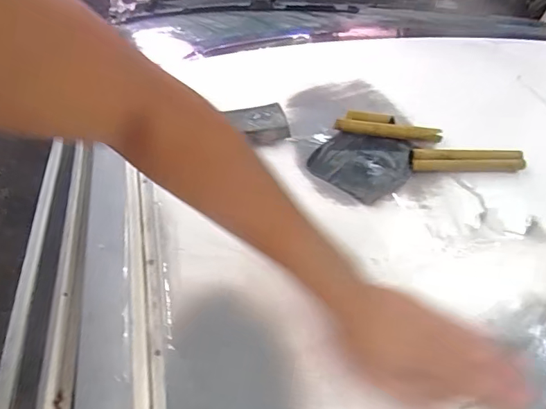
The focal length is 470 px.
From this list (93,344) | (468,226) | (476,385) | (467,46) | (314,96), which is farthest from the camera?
(467,46)

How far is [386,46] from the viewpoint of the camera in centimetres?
88.7

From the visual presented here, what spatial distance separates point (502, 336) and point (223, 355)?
0.870 feet

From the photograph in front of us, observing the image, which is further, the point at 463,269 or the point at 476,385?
the point at 463,269

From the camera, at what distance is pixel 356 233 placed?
51.4cm

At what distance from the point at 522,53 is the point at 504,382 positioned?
653 millimetres

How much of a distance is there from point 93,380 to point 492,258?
42.6 centimetres

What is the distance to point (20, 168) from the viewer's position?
6.818ft

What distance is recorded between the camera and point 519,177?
1.924ft

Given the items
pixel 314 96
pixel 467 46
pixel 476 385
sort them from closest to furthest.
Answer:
pixel 476 385 → pixel 314 96 → pixel 467 46

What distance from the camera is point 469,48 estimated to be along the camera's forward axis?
2.820 ft

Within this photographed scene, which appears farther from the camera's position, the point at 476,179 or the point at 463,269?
the point at 476,179

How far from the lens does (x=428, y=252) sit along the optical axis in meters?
0.51

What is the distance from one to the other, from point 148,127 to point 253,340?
0.750 feet

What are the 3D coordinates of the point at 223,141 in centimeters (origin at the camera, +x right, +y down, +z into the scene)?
(-3.8, -4.8, 35.6)

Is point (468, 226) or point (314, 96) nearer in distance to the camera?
point (468, 226)

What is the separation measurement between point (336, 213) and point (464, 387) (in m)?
0.22

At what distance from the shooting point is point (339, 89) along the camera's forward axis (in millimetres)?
718

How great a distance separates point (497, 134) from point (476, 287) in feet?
1.15

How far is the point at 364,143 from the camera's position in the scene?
0.63 m

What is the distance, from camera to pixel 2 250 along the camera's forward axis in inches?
79.09

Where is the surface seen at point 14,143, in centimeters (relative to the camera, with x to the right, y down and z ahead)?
(-114.3, -26.8, 202.6)

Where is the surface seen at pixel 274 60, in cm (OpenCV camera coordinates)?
(0.3, -26.1, 85.5)
